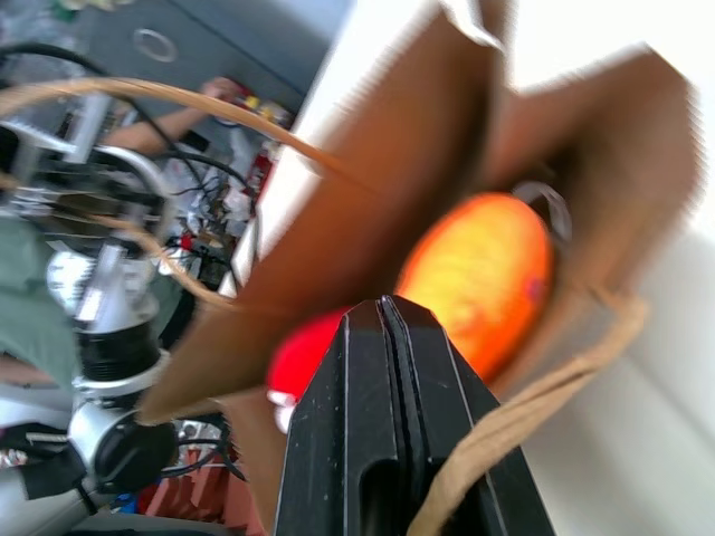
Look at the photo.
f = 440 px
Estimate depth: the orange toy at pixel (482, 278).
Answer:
6.0 inches
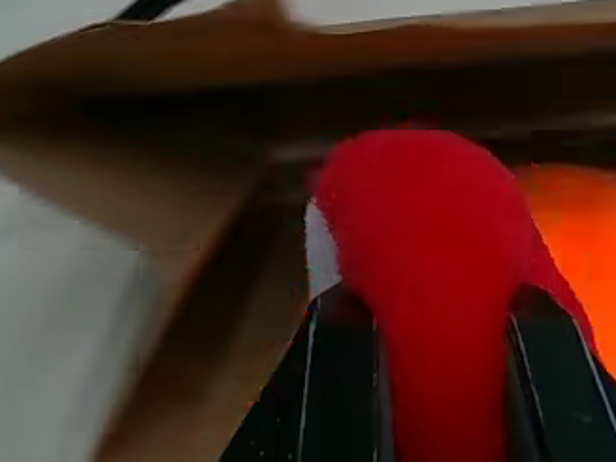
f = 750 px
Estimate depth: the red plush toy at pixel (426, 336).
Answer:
2.8 inches
